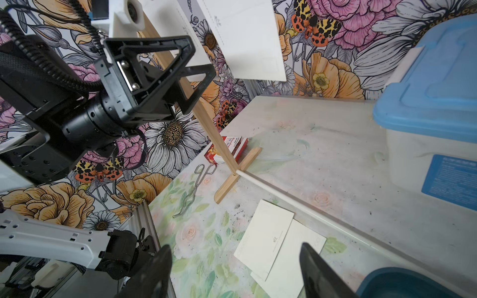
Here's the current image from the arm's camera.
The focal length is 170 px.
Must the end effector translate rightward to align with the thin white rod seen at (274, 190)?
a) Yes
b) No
a) Yes
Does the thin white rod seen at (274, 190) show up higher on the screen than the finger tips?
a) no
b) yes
b) yes
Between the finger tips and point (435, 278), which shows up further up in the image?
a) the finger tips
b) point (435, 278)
a) the finger tips
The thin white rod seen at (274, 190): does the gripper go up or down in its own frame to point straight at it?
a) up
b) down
b) down
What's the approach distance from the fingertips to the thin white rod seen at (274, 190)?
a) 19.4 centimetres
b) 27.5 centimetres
b) 27.5 centimetres
